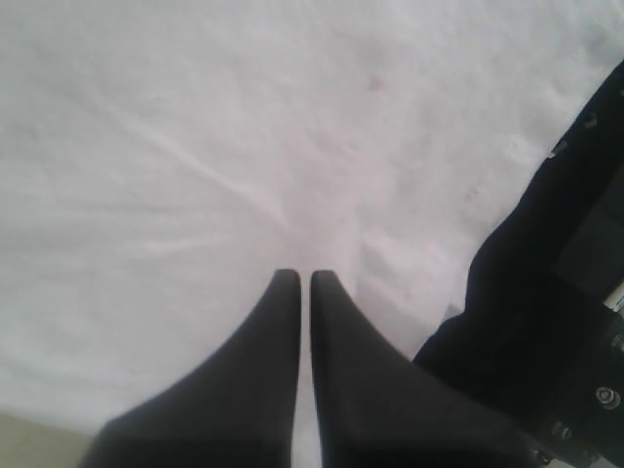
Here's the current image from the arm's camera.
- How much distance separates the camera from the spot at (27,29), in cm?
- 13.4 cm
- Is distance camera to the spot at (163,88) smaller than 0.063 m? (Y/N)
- N
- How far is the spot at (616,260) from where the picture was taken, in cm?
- 38.4 cm
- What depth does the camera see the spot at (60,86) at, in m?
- 0.140 m
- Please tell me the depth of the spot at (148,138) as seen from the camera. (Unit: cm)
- 15.5 cm
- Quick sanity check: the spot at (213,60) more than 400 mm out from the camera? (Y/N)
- N
